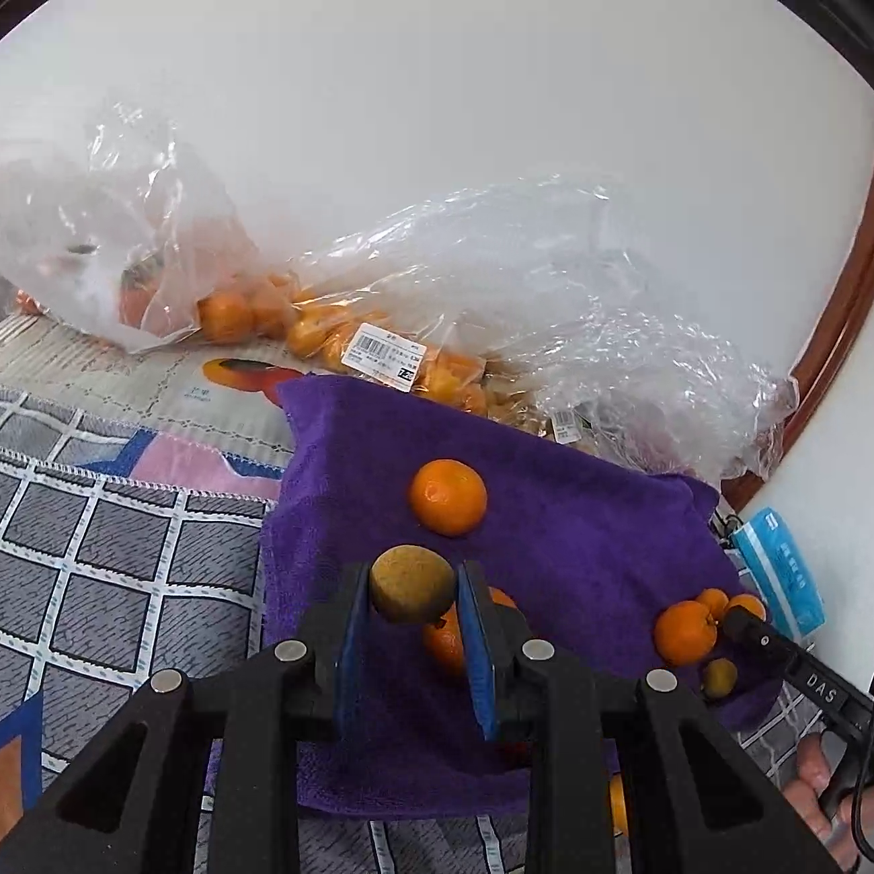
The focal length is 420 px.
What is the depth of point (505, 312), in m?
0.321
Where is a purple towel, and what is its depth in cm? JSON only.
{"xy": [587, 538], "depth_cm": 26.5}
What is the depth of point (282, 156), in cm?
27.1
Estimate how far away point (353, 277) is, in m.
0.288
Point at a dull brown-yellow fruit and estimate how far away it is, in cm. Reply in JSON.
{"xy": [411, 583], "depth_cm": 11.0}
